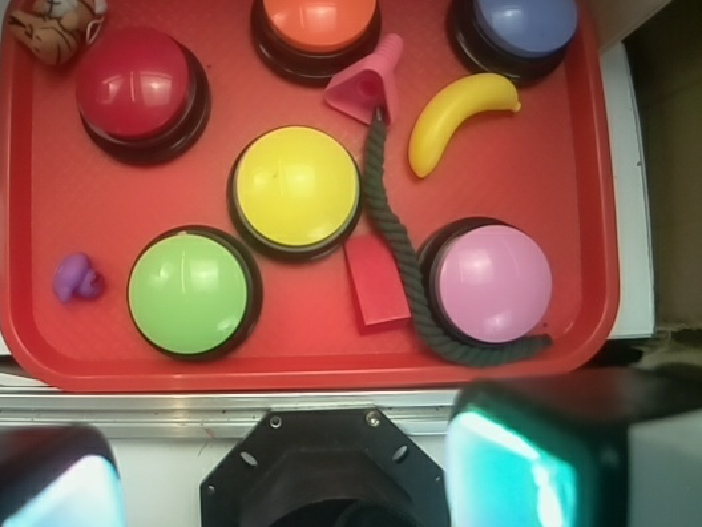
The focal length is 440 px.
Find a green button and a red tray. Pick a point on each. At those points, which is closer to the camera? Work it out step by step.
Green button: at (194, 292), depth ≈ 25.6 cm
Red tray: at (31, 234), depth ≈ 28.8 cm
Comparison: 25.6 < 28.8
Closer to the camera: green button
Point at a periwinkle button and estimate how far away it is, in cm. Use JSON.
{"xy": [527, 11], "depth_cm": 26.1}
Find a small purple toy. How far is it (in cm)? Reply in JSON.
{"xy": [79, 277], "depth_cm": 26.5}
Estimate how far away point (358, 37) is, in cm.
26.2
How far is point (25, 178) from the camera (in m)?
0.285
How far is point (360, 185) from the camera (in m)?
0.281
